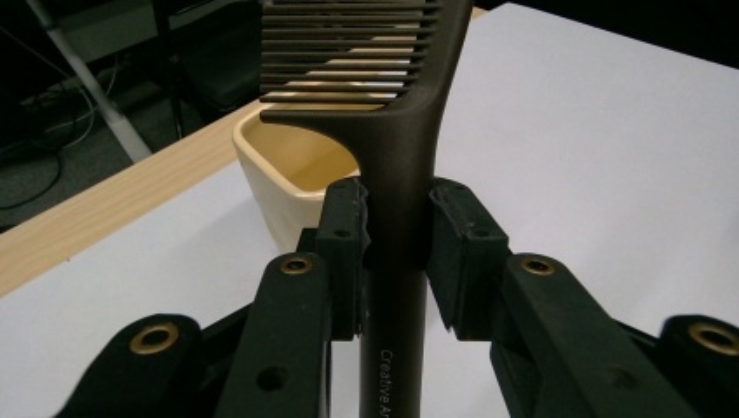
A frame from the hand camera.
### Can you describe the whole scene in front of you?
A dark comb with its teeth pointing left is held between the two black jaws of your gripper. Behind it, a pale yellow container stands on a white surface with a light wood edge showing. Past the table on the left, there is a dark floor area with cables and a light-colored pole.

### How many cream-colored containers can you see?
Just one.

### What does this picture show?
Your black gripper is holding a dark comb upright by its handle, with a pale yellow container behind it on a white-covered table.

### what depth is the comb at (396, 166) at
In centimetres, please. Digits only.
9.6

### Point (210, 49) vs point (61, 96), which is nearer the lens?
point (210, 49)

